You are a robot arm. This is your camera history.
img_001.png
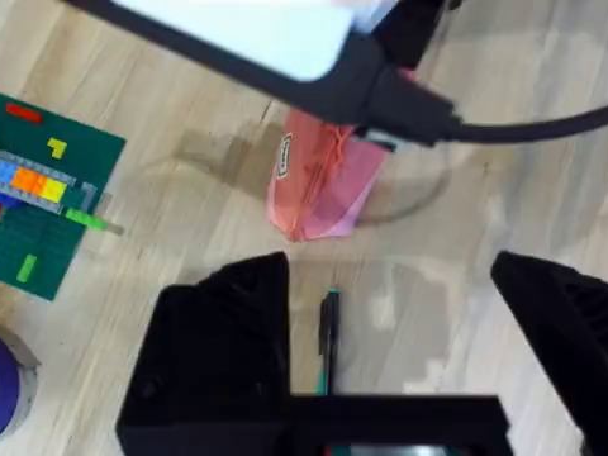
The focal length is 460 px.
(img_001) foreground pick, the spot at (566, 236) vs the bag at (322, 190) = the bag at (322, 190)
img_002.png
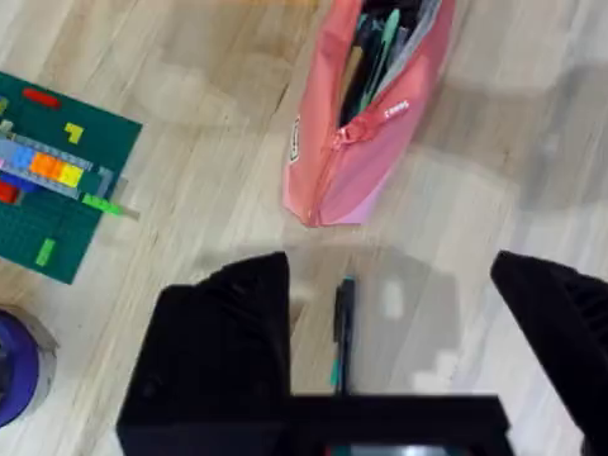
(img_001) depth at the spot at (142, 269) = 40.9 centimeters
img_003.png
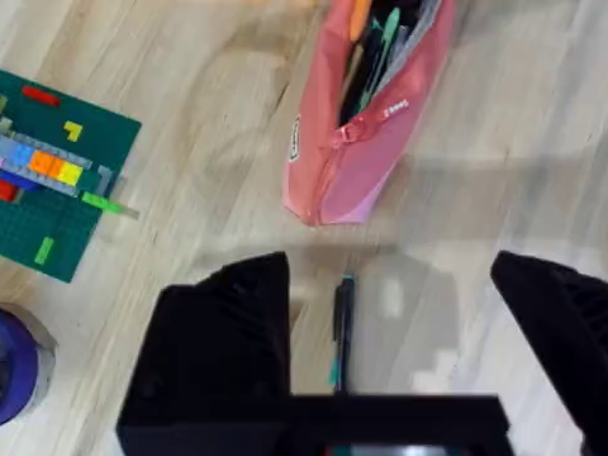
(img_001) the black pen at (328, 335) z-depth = 39.5 centimeters
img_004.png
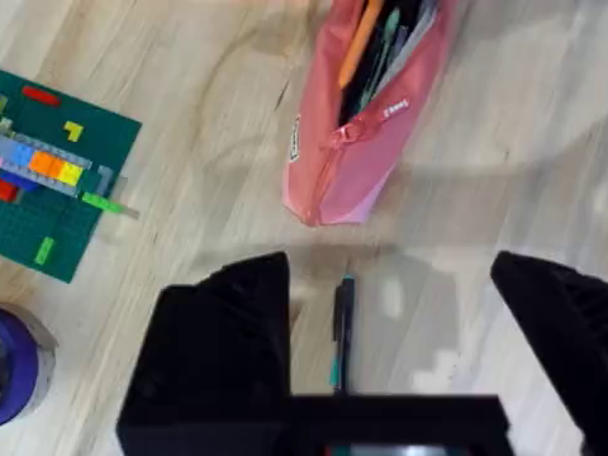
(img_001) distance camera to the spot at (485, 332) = 40.7 centimeters
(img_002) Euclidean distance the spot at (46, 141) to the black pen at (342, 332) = 32.4 centimeters
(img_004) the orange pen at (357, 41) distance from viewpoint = 33.4 centimeters
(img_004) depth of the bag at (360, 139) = 32.6 centimeters
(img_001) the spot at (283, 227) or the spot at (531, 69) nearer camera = the spot at (283, 227)
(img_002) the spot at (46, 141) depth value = 42.3 centimeters
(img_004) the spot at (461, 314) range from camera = 40.3 centimeters
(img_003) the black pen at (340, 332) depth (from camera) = 39.5 centimeters
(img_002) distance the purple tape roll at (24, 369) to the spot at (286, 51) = 35.6 centimeters
